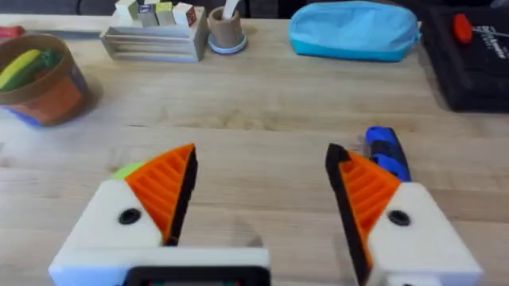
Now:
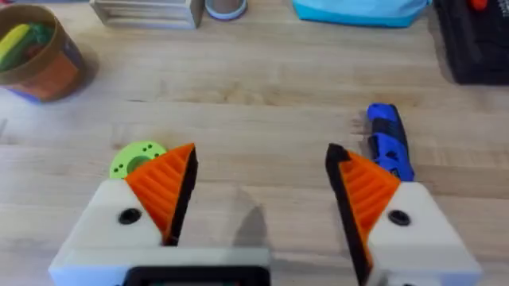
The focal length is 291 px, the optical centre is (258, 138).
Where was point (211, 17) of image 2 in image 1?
[213, 51]
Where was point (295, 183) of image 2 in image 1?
[295, 207]
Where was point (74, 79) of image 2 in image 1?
[77, 104]
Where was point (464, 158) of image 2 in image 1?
[467, 182]
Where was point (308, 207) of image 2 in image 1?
[310, 232]
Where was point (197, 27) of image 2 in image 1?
[200, 60]
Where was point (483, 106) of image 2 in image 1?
[479, 132]
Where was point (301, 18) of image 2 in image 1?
[298, 53]
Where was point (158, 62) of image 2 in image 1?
[161, 90]
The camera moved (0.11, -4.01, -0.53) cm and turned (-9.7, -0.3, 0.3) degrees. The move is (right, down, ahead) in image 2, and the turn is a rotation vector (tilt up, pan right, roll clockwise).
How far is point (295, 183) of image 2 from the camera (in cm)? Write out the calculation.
Same point in image 1: (295, 207)
Lens distortion: small
With the camera's turn undone = (295, 207) rotated by (9.7, 0.3, -0.3) degrees = (296, 156)
Disparity in y = 156 - 183 = -27 px
Pixels from centre = 156 - 138 = 18 px
Depth = (focal length * move down - pixels from centre * move ahead) / disparity = (291 * (-4.01) - 18 * (-0.53)) / (-27) = (-1166.91 - (-9.54)) / (-27) = -1157.37 / (-27) = 42.9 cm
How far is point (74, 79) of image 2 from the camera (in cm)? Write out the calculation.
Same point in image 1: (77, 104)
Lens distortion: small
With the camera's turn undone = (77, 104) rotated by (9.7, 0.3, -0.3) degrees = (73, 54)
Disparity in y = 54 - 79 = -25 px
Pixels from centre = 54 - 138 = -84 px
Depth = (focal length * move down - pixels from centre * move ahead) / disparity = (291 * (-4.01) - (-84) * (-0.53)) / (-25) = (-1166.91 - 44.52) / (-25) = -1211.43 / (-25) = 48.5 cm
